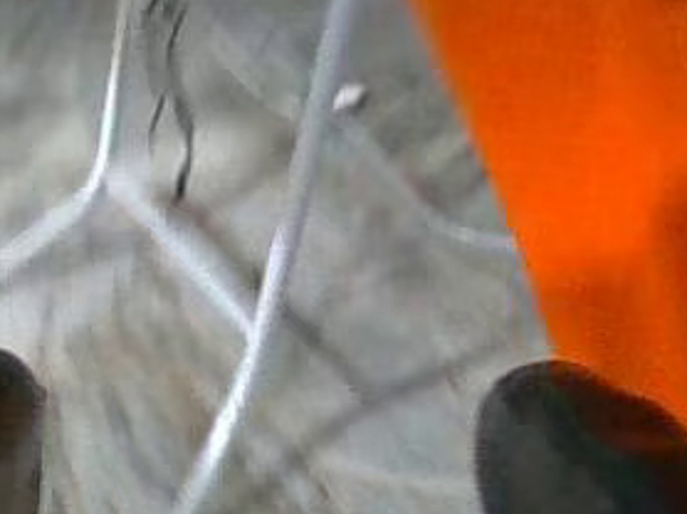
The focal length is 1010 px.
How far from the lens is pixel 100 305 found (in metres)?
1.240

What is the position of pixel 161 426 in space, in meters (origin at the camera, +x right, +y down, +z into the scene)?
(-0.196, 0.184, 1.069)

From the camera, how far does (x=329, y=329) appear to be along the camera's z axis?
114.2 cm

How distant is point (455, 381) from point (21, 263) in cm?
60.1

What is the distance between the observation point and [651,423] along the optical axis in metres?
0.083

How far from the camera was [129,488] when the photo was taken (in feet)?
3.320

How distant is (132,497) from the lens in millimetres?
1000

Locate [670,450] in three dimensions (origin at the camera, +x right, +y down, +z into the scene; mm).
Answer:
(25, 15, 80)

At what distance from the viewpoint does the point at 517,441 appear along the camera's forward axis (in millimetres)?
95

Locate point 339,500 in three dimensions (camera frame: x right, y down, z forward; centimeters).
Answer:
(-0.3, 23.6, 96.8)

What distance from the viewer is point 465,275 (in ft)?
3.858

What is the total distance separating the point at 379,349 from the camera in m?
1.109

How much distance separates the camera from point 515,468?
0.312ft
